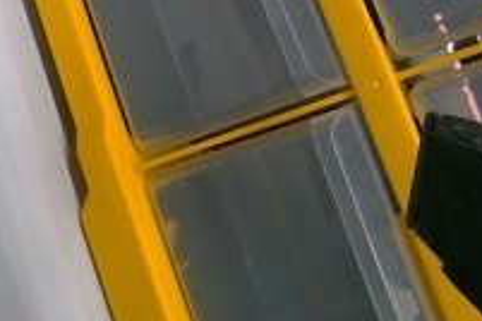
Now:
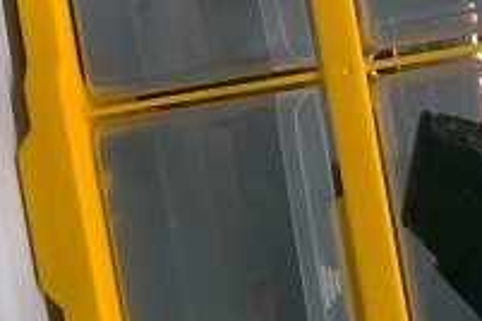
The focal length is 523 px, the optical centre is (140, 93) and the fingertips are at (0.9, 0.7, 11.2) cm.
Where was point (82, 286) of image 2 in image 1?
out of view
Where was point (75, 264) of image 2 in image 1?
[149, 314]
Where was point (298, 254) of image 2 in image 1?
[363, 276]
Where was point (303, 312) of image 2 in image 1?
out of view
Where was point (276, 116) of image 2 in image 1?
[314, 140]
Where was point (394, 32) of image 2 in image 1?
[418, 37]
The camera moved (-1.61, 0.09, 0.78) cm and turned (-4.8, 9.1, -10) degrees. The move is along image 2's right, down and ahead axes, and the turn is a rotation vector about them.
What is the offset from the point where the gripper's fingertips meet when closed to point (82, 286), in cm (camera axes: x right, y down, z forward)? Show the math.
In image 1: out of view, so can't triangulate
Estimated depth ≈ 17.8 cm
Right of the camera = (x − centre x) × depth / focal length = (82 − 140) × 17.8 / 523 = -2.0 cm
Down from the camera = (y − centre y) × depth / focal length = (286 − 93) × 17.8 / 523 = 6.6 cm
Offset = (right, down, depth) − fingertips = (-2.0, 6.6, 17.8) − (0.9, 0.7, 11.2) = (-2.9, 5.9, 6.6) cm
Between the fingers? no
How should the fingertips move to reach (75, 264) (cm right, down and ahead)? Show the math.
In image 1: (149, 314)
Lens distortion: small
With the camera's turn undone = (149, 314) rotated by (4.8, -9.1, 10) degrees = (32, 258)
Shift in x = 32 − 75 = -43 px
Pixels from centre = 32 − 140 = -108 px
Depth = (focal length × move right − pixels from centre × move ahead) / shift = (523 × (-1.61) − (-108) × 0.78) / (-43) = (-842.03 − (-84.24)) / (-43) = -757.79 / (-43) = 17.6 cm
Right of the camera = (x − centre x) × depth / focal length = (75 − 140) × 17.6 / 523 = -2.2 cm
Down from the camera = (y − centre y) × depth / focal length = (264 − 93) × 17.6 / 523 = 5.8 cm
Offset = (right, down, depth) − fingertips = (-2.2, 5.8, 17.6) − (0.9, 0.7, 11.2) = (-3.1, 5.1, 6.4) cm
Between the fingers? no
